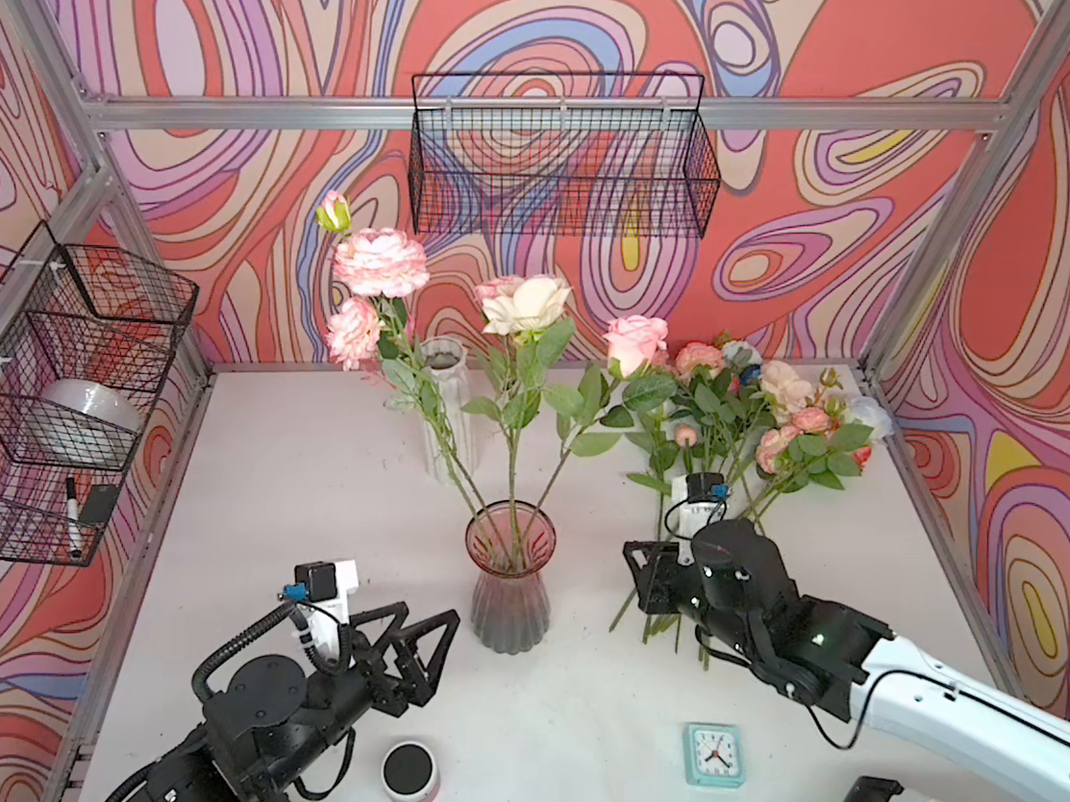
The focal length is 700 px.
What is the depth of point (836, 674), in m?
0.54
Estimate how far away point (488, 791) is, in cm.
79.9
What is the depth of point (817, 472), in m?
1.05
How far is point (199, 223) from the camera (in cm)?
106.2
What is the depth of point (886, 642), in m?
0.55
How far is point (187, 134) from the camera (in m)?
0.96
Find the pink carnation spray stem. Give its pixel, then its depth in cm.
(373, 268), 57.9 cm
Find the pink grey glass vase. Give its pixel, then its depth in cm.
(510, 543), 80.8 cm
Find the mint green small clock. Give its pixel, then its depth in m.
(714, 753), 0.806 m
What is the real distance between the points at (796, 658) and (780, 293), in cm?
77.9
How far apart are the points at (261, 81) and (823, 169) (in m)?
0.79
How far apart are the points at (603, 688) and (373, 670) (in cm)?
39.2
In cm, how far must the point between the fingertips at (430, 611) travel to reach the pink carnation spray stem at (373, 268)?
33.3
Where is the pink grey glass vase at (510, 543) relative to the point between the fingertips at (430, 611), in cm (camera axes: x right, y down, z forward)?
7.9, -4.9, 11.3
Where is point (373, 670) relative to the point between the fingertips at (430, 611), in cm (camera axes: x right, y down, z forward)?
-3.6, 2.4, -10.3
